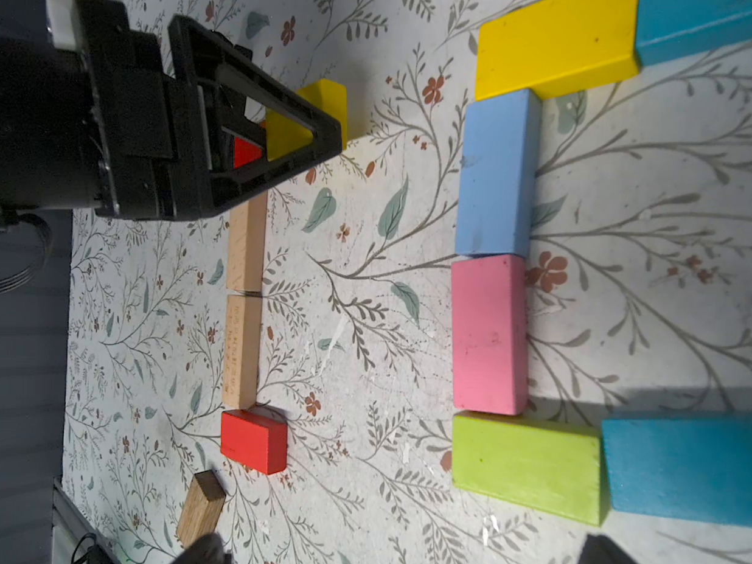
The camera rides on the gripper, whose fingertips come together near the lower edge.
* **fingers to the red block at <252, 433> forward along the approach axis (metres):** 0.153
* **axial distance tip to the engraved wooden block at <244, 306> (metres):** 0.198
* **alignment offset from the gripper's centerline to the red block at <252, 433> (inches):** left 4.2 / down 3.8
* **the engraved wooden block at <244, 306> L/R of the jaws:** left
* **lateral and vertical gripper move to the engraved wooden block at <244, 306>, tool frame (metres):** left 0.116 / down 0.030
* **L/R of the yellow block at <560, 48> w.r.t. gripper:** right
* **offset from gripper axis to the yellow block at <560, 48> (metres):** right 0.057 / up 0.106
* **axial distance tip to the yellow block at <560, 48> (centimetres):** 11.9
